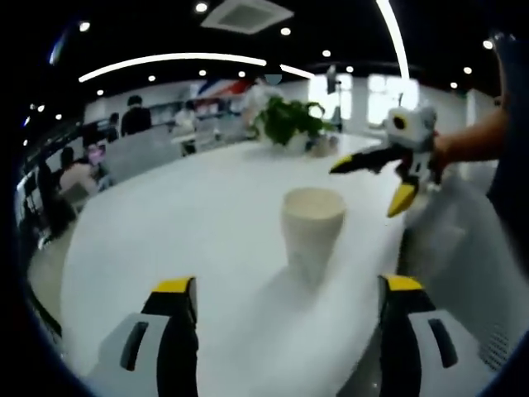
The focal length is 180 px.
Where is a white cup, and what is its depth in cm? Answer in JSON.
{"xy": [312, 214], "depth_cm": 17.4}
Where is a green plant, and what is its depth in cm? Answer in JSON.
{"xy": [283, 119], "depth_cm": 71.6}
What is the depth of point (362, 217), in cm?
35.7
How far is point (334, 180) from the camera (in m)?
0.55
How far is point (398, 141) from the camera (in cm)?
22.6
